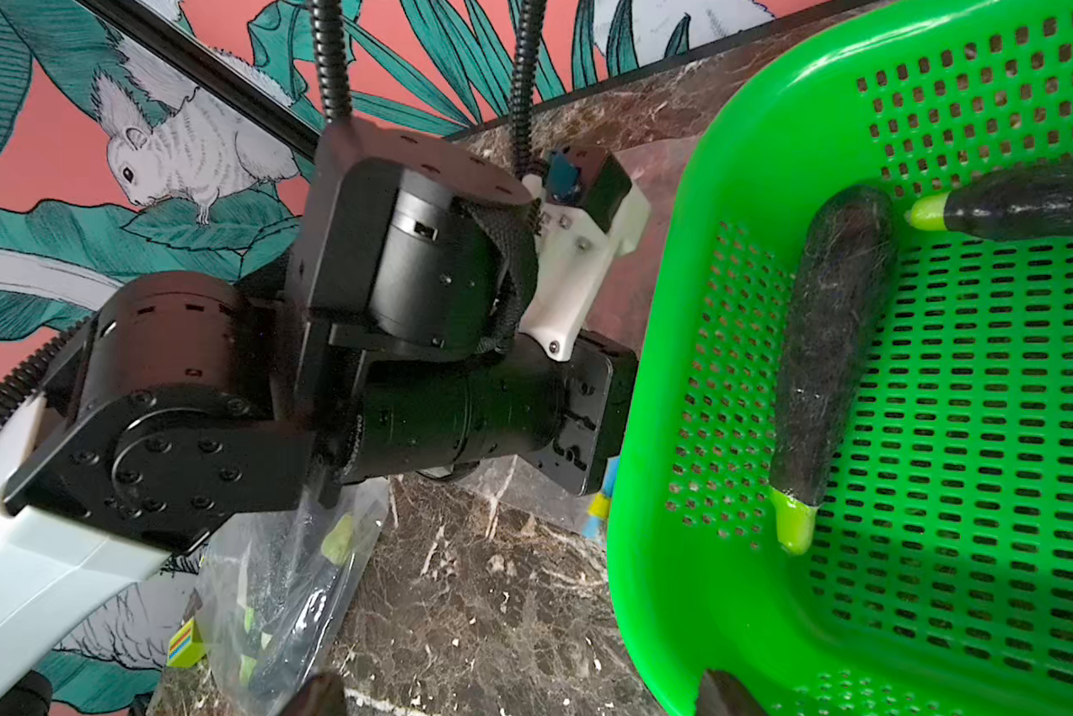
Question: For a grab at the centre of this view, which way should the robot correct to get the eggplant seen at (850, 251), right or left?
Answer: right

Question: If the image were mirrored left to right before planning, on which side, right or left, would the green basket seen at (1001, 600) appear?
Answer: left

